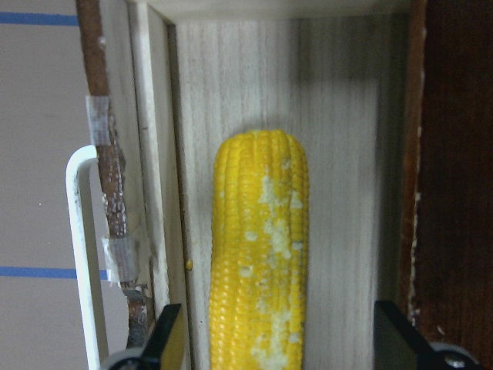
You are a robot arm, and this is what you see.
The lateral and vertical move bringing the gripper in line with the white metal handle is 10.2 cm left and 6.7 cm up.
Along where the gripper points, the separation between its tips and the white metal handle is 3.7 cm.
